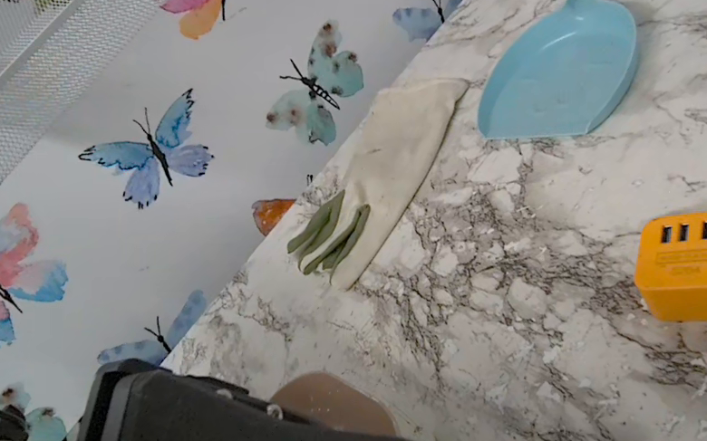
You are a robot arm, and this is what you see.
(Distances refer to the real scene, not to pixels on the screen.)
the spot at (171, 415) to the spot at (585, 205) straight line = 0.36 meters
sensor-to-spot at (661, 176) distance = 0.41 meters
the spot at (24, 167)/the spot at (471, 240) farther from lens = the spot at (24, 167)
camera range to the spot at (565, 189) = 0.46 meters
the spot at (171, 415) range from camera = 0.16 meters
